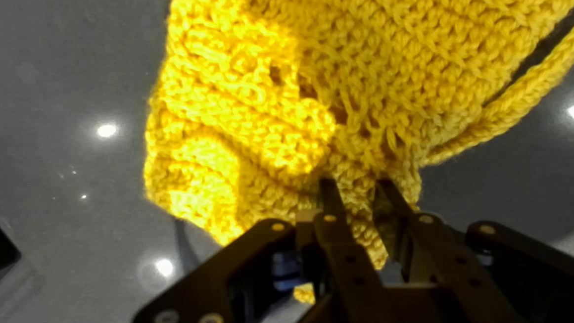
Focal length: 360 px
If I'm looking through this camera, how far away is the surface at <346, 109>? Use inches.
Its depth is about 6.1 inches.
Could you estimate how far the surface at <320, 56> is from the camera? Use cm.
I'd estimate 15.5 centimeters.
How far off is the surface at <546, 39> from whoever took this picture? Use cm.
15.6 centimeters from the camera.
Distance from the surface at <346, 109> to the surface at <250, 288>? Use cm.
It comes to 8.6 centimeters.
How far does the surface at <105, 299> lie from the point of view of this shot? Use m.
Around 0.257 meters.
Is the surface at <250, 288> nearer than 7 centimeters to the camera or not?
nope
